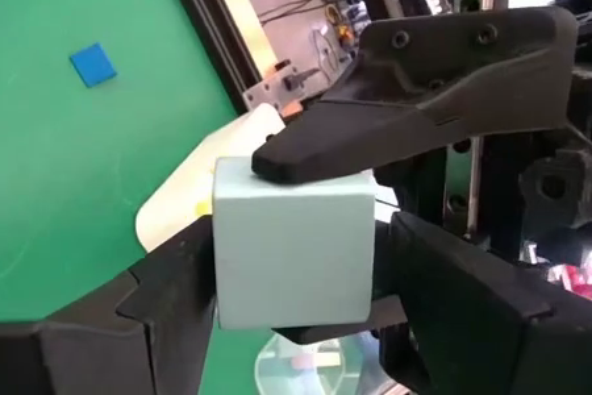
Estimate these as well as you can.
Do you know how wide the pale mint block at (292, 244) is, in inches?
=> 1.3
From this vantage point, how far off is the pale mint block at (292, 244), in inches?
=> 3.3
